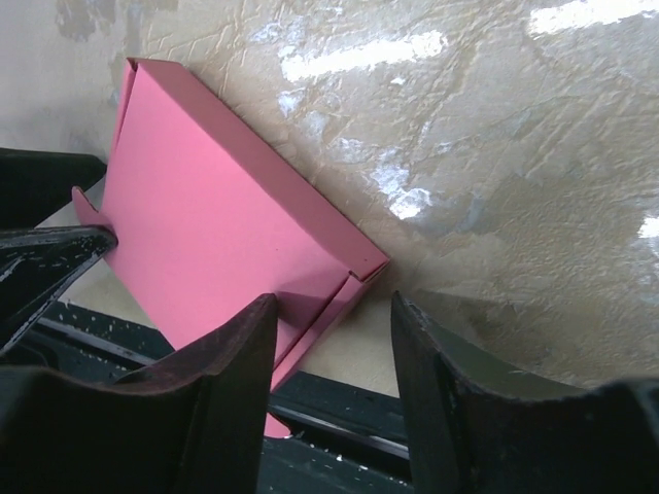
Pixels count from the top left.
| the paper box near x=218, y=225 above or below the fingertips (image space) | above |
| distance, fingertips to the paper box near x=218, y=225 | 54 mm |
